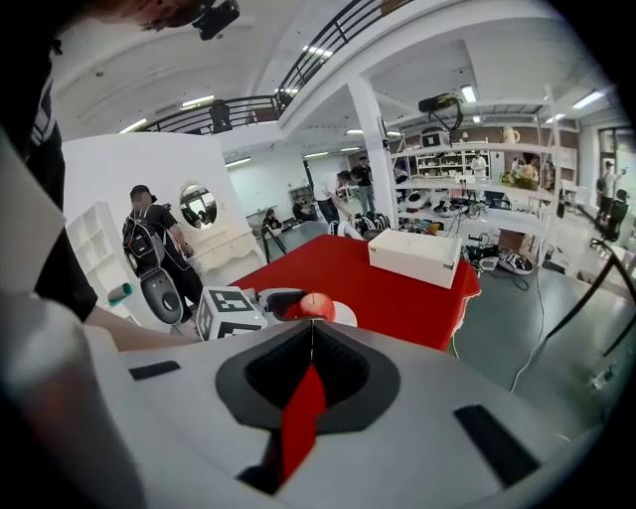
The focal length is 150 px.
**Guess how far the apple at (316, 303) is from the lens. (in cm)**
28

**Ranking point (432, 317) and point (419, 197) by distance from the camera, which comes out farther?**
point (419, 197)

**Need depth of point (219, 180) from the camera. (in cm)**
167

**Is point (364, 128) or is point (428, 133) the farther one from the camera?**
point (364, 128)

**What distance separates point (275, 302) from the camera? (in cm)**
28

